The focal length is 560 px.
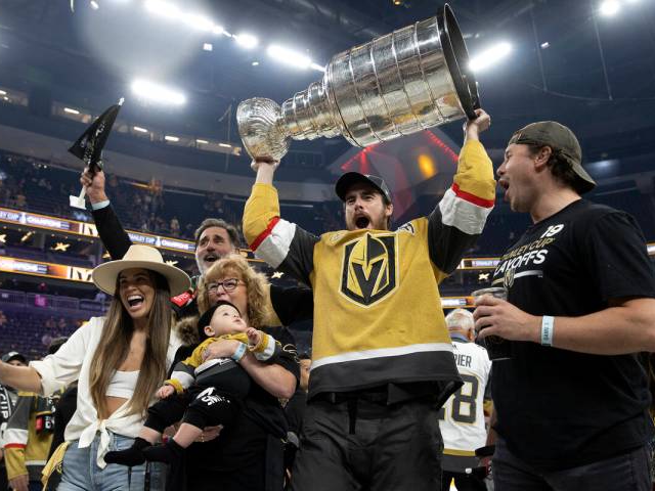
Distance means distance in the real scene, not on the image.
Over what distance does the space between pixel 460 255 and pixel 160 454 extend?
1.41m

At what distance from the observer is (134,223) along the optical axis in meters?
25.0

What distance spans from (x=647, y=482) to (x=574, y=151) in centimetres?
115

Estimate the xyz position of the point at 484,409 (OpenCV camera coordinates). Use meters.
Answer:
(1.31, 1.37, 4.64)

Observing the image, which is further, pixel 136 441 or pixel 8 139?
pixel 8 139

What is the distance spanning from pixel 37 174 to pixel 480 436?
83.3ft

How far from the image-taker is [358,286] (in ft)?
7.27

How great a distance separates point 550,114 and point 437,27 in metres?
26.0

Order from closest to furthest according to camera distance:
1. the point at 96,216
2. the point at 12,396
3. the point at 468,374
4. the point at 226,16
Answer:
the point at 96,216 < the point at 468,374 < the point at 12,396 < the point at 226,16

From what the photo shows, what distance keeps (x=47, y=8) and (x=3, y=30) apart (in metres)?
2.28

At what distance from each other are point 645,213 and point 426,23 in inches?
1071

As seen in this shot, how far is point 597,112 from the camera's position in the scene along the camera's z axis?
25.9 meters

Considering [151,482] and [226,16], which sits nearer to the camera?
[151,482]

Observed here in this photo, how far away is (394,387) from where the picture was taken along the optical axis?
1.95 meters

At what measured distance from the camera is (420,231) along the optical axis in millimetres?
2315

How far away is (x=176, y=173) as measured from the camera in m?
28.4

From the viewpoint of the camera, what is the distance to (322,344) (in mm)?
2195

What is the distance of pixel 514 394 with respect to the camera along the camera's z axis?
1.88 meters

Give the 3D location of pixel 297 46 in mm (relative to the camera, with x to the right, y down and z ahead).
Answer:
(-965, -6357, 17741)

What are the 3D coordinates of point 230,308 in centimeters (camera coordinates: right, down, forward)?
(-45, 29, 257)

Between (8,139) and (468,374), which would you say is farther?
(8,139)

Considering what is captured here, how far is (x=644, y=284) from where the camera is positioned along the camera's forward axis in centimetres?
166

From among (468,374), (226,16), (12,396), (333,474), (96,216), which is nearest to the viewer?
(333,474)
